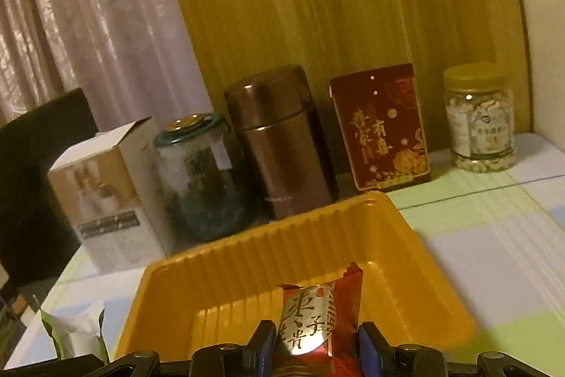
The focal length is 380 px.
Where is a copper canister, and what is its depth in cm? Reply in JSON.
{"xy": [271, 108], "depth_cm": 44.8}
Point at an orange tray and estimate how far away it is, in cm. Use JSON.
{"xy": [209, 295], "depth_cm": 40.7}
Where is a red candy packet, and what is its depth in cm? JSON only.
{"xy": [316, 371], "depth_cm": 12.2}
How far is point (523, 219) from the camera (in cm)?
39.7
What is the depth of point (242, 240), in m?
0.39
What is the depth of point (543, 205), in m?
0.41
